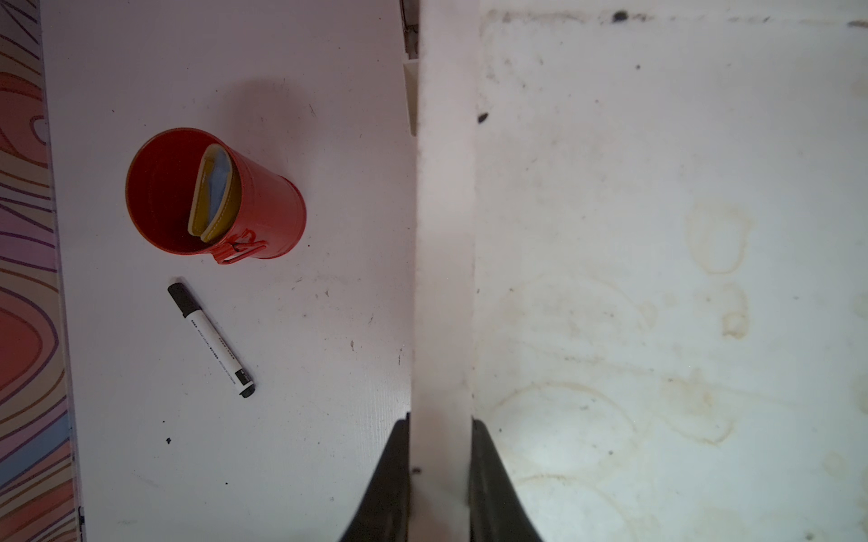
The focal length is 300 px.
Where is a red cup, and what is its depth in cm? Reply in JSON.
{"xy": [266, 230], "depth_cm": 28.1}
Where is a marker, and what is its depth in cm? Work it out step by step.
Location: (191, 311)
Opposite edges: (172, 284), (250, 395)
Size in the image = √((250 - 172)² + (395 - 284)²) = 136 px
Real size ≈ 14.9 cm
Distance = focal length · real size / size in the image = 300 · 14.9 / 136 = 32.9 cm
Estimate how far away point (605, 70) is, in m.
0.108
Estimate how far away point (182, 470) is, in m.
0.353
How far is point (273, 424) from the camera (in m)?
0.349
